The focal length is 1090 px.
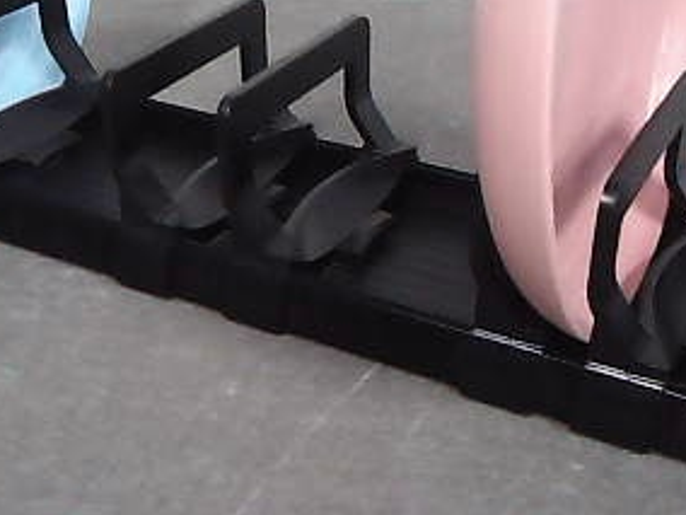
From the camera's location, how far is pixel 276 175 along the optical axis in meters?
0.44

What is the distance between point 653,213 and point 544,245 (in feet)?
0.39

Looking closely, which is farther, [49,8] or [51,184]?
[49,8]

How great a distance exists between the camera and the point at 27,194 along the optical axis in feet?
1.33

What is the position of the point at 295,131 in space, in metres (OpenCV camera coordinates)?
(-0.019, -0.051, 0.447)

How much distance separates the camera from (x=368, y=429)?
1.084ft

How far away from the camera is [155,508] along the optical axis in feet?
0.97

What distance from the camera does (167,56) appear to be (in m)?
0.39

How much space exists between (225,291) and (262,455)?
3.03 inches

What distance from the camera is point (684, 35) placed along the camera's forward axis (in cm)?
41.7

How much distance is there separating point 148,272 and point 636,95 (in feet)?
0.63

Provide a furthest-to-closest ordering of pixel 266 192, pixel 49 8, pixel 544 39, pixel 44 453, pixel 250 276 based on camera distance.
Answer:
pixel 49 8 > pixel 266 192 > pixel 250 276 > pixel 44 453 > pixel 544 39

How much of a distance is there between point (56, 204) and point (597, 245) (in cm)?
19.5

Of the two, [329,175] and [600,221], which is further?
[329,175]

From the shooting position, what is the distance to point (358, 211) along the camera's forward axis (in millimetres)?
416

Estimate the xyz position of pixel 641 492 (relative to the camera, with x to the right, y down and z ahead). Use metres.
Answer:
(0.083, 0.066, 0.311)

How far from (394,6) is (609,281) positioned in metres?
0.40

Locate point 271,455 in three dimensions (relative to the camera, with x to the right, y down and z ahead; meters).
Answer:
(-0.021, 0.058, 0.318)

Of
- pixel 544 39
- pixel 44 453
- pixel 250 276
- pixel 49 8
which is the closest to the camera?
pixel 544 39

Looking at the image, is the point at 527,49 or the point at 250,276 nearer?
the point at 527,49

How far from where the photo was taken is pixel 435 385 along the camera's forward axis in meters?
0.35

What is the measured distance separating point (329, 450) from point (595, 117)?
165 millimetres

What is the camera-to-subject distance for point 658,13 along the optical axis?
0.41 metres
